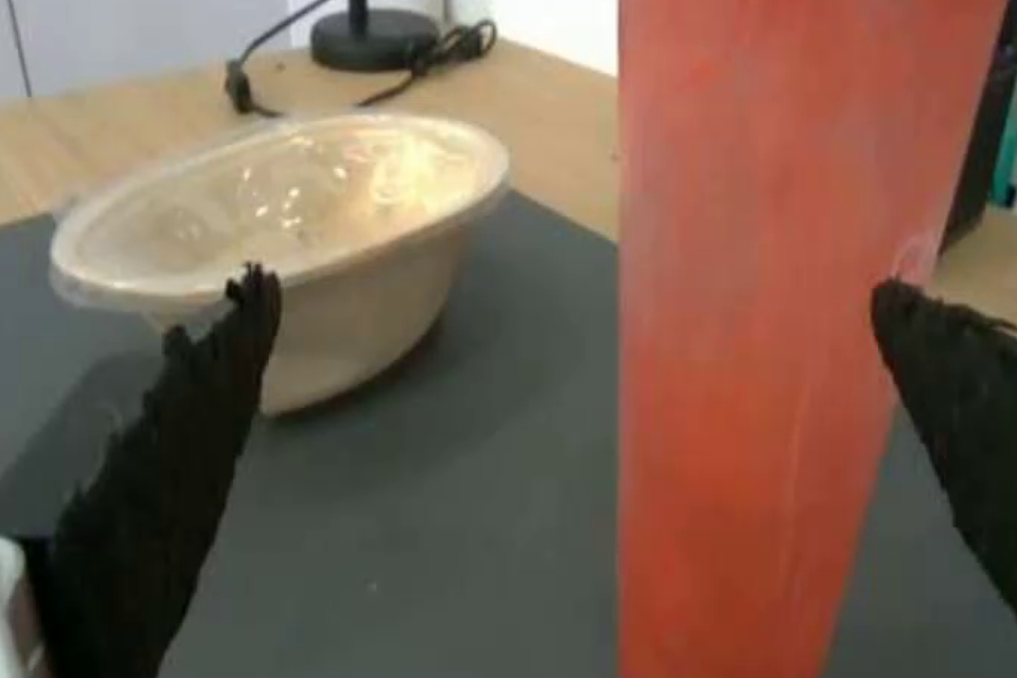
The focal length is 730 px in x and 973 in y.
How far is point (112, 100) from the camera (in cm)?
69.1
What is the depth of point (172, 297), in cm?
26.4
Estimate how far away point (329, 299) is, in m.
0.294
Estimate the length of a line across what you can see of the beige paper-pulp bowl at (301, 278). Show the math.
Real size ≈ 13.6 cm
Edge pixels: (251, 134), (341, 391)
Size in pixels = √((341 − 251)² + (391 − 134)²) = 272 px
